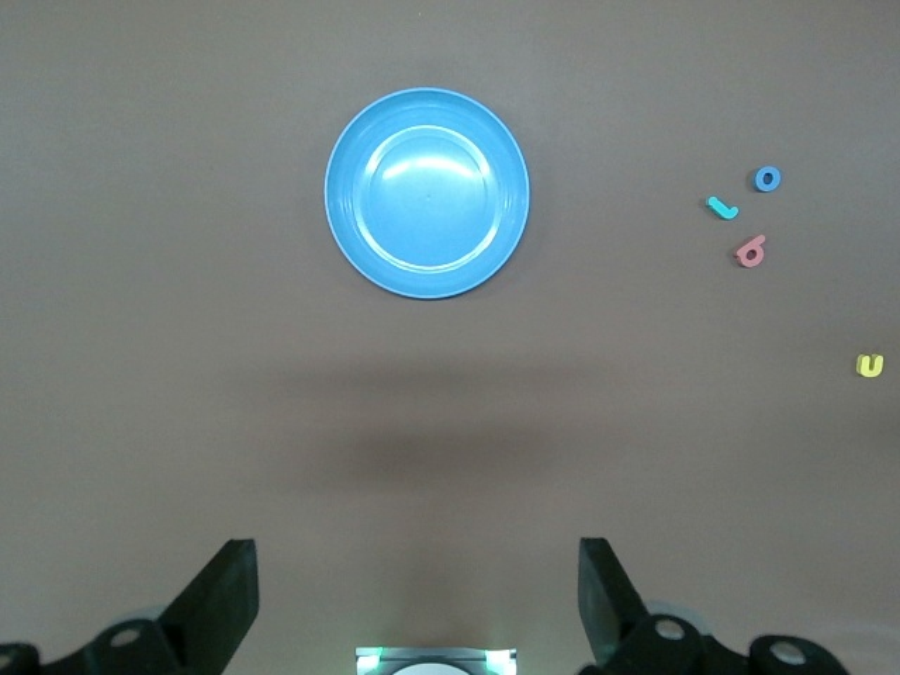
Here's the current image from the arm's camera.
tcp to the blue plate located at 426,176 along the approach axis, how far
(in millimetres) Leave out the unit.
396
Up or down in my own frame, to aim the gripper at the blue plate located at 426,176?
up
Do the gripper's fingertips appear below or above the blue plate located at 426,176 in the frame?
below
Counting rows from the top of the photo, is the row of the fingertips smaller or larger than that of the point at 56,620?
smaller
